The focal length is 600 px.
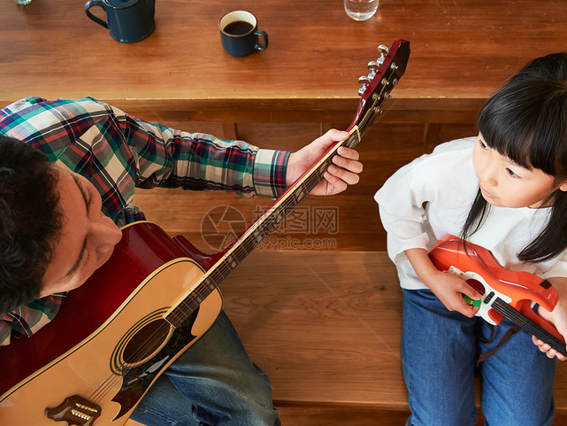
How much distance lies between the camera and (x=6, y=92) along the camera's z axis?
4.64ft

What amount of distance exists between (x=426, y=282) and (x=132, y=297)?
0.59 m

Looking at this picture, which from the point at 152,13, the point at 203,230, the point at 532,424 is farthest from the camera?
the point at 203,230

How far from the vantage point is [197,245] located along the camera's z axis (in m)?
1.96

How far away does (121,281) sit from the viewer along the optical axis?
106cm

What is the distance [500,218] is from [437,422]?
45cm

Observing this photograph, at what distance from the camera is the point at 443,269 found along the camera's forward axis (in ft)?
4.12

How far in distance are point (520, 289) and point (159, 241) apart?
684mm

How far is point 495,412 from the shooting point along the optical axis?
50.0 inches

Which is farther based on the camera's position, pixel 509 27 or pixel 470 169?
pixel 509 27

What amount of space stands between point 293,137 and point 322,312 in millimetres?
954

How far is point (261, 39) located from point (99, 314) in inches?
29.6

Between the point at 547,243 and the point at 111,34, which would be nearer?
the point at 547,243

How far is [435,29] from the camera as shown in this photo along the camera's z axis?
147 cm

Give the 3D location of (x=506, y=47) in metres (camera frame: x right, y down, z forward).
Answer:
(0.52, -0.39, 1.43)

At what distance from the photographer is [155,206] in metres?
2.05

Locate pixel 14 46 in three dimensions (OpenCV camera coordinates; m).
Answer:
(-0.67, -0.42, 1.49)

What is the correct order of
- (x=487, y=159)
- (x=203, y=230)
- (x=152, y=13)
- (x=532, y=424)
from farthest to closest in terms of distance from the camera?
1. (x=203, y=230)
2. (x=152, y=13)
3. (x=532, y=424)
4. (x=487, y=159)

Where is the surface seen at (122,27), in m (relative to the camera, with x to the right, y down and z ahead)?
(-0.39, -0.44, 1.44)

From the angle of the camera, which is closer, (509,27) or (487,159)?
(487,159)

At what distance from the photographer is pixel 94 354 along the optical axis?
1054 millimetres

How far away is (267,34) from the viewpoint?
1.48 m

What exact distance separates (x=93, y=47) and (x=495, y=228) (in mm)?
1036
